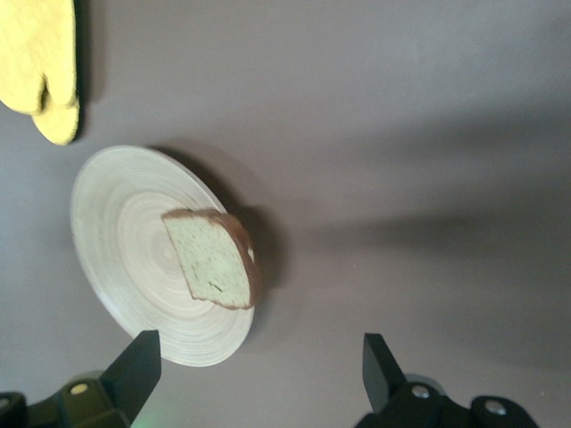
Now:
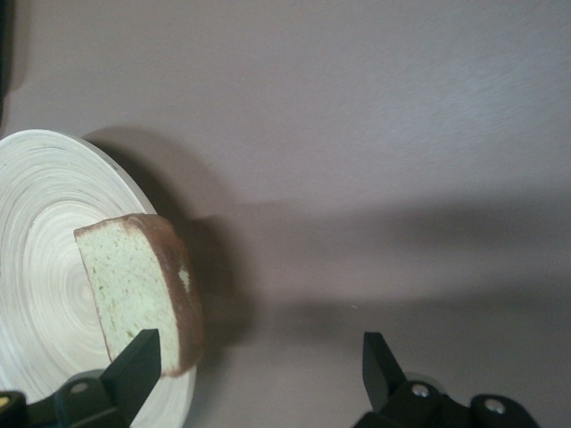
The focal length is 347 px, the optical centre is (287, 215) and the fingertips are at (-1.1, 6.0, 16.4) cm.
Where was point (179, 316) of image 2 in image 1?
[249, 276]
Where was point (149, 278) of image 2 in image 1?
[228, 254]
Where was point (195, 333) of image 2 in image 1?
[258, 285]
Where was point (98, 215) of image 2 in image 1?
[176, 203]
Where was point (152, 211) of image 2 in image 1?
[222, 209]
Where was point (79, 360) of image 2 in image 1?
[165, 297]
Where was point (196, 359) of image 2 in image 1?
[258, 299]
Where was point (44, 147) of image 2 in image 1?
[133, 157]
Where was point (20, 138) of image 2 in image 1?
[114, 151]
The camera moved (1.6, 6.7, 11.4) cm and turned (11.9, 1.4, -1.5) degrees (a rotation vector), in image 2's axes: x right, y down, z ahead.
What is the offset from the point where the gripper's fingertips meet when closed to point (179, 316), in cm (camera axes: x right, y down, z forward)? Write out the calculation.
In image 1: (249, 276)
Lens distortion: small
Corrected for the turn = (249, 276) rotated by (-11.9, -1.4, 1.5) degrees = (235, 353)
Disparity in x = 235 - 179 = 56 px
Pixels from centre = 235 - 287 = -52 px
Depth = (focal length * move right - pixels from centre * move ahead) / disparity = (347 * 1.6 - (-52) * 11.4) / 56 = (555.2 - (-592.8)) / 56 = 1148 / 56 = 20.5 cm
Right of the camera = (x - centre x) * depth / focal length = (179 - 287) * 20.5 / 347 = -6.4 cm
Down from the camera = (y - centre y) * depth / focal length = (316 - 215) * 20.5 / 347 = 6.0 cm
From the fingertips = (right, down, depth) - fingertips = (-6.4, 6.0, 20.5) - (-1.1, 6.0, 16.4) = (-5.3, 0.0, 4.1) cm
Would closing now pinch that exact spot? no
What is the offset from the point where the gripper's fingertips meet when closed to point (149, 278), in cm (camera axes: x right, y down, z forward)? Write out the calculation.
In image 1: (228, 254)
Lens distortion: small
Corrected for the turn = (228, 254) rotated by (-11.9, -1.4, 1.5) degrees = (214, 328)
Disparity in x = 214 - 149 = 65 px
Pixels from centre = 214 - 287 = -73 px
Depth = (focal length * move right - pixels from centre * move ahead) / disparity = (347 * 1.6 - (-73) * 11.4) / 65 = (555.2 - (-832.2)) / 65 = 1387.4 / 65 = 21.3 cm
Right of the camera = (x - centre x) * depth / focal length = (149 - 287) * 21.3 / 347 = -8.5 cm
Down from the camera = (y - centre y) * depth / focal length = (278 - 215) * 21.3 / 347 = 3.9 cm
From the fingertips = (right, down, depth) - fingertips = (-8.5, 3.9, 21.3) - (-1.1, 6.0, 16.4) = (-7.4, -2.1, 4.9) cm
Would closing now pinch that exact spot? no
